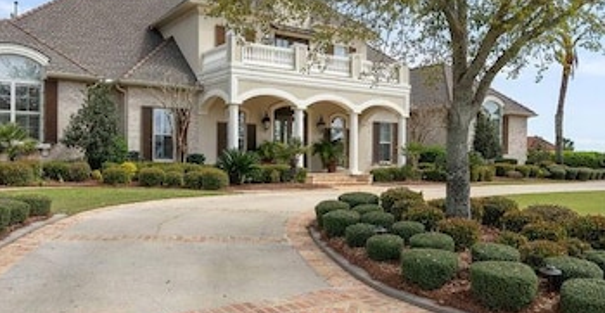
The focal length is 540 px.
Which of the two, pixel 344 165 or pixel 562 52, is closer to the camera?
pixel 562 52

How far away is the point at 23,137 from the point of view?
56.9 feet

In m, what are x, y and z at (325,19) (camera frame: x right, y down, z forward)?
(0.44, -2.62, 10.12)

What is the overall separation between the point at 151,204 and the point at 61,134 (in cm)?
795

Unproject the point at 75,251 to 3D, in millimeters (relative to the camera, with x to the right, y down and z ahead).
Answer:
(-3276, 1354, 7815)

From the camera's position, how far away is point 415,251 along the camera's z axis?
640 centimetres

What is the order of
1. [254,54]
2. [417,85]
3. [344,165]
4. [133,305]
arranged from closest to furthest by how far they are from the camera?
[133,305]
[254,54]
[344,165]
[417,85]

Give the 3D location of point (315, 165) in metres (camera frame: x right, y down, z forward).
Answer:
(0.56, 0.34, 23.84)

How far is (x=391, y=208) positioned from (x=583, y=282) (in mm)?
4842

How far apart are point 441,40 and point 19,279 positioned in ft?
28.0

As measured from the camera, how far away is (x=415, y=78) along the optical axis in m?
31.3

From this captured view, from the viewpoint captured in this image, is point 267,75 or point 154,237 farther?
point 267,75

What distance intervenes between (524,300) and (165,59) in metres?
18.5

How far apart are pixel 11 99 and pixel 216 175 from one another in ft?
25.0

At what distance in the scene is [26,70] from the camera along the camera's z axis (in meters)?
17.9

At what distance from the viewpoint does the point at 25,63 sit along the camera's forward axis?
1779 centimetres

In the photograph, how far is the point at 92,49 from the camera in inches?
807

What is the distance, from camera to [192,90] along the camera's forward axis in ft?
66.8

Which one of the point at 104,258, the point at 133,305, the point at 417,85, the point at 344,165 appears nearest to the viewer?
the point at 133,305

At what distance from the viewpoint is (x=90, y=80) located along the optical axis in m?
19.0

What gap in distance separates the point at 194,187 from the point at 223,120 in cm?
565

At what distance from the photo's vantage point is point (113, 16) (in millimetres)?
22961

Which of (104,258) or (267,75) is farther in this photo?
(267,75)
